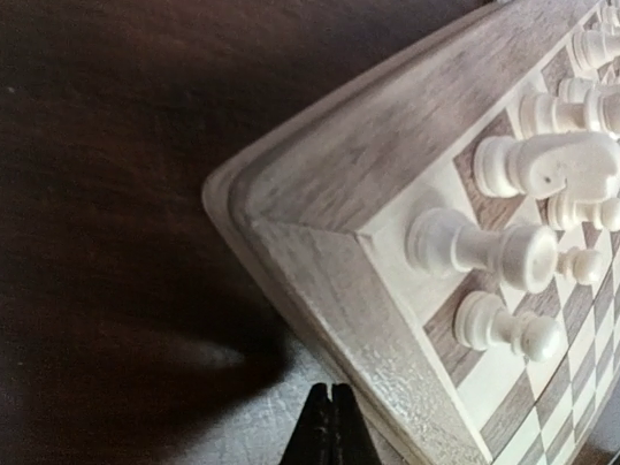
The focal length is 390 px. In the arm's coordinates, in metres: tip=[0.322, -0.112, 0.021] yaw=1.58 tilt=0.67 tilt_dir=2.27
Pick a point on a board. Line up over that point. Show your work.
Board: at (315, 205)
Going straight down, the gripper lands at: (309, 382)
Error right in the picture ≈ -0.013 m
Error up in the picture ≈ 0.053 m
Picture right, in the arm's axes = (cos(yaw), sin(yaw)) = (cos(1.58), sin(1.58)) = (-0.009, 1.000)
Picture up, in the arm's axes = (-sin(yaw), cos(yaw)) = (-1.000, -0.009)
Move = error right * picture right + error up * picture up = -0.013 * (-0.009, 1.000) + 0.053 * (-1.000, -0.009) = (-0.053, -0.013) m
Target = tip + move = (0.322, -0.112) + (-0.053, -0.013) = (0.269, -0.125) m
Length of the move = sqrt((-0.053)^2 + (-0.013)^2) = 0.055 m
Lined up before moving (within 0.02 m)? 0.055 >= 0.02, so no
